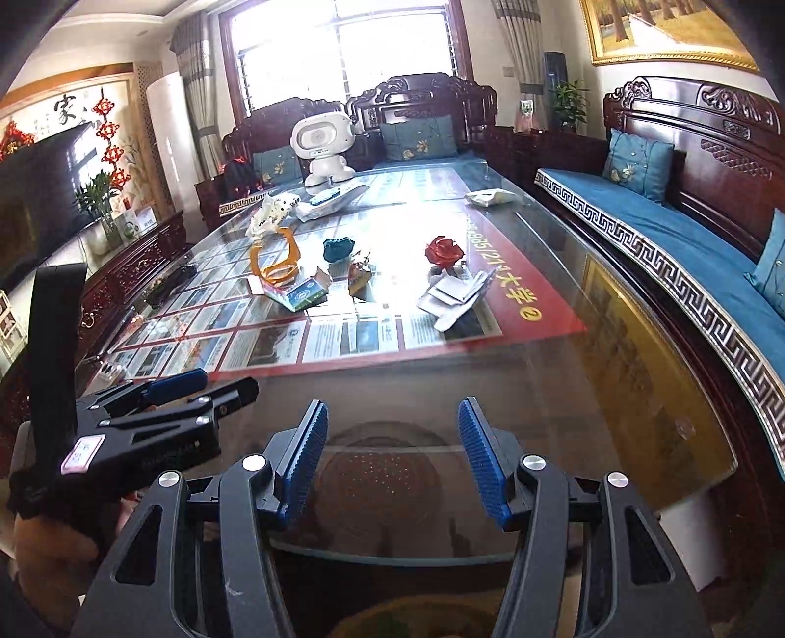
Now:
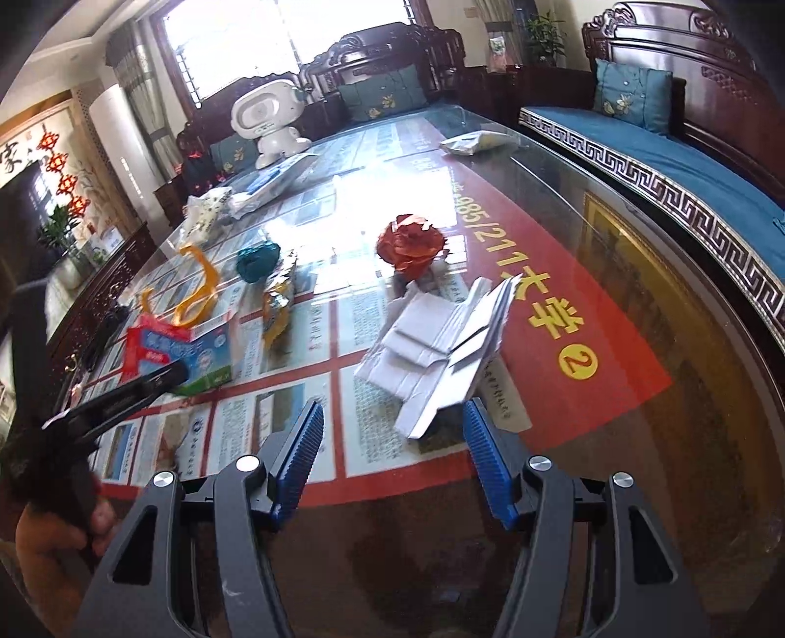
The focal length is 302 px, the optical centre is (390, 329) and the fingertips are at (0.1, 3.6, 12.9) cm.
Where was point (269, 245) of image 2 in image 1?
[348, 239]
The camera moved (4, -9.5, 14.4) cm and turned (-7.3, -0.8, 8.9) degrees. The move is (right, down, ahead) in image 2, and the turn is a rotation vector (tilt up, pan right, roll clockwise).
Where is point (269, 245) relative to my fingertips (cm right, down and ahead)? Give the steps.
Match in image 1: (348, 239)
Lens distortion: too large to triangulate
Depth by eye ≈ 28.2 cm
Right of the camera ≈ -12.3 cm
Down from the camera ≈ -8.6 cm
From the fingertips = (right, down, depth) − fingertips = (-12.3, -8.6, 28.2) − (0.1, 3.6, 12.9) = (-12.4, -12.2, 15.3) cm
Between the fingers? no
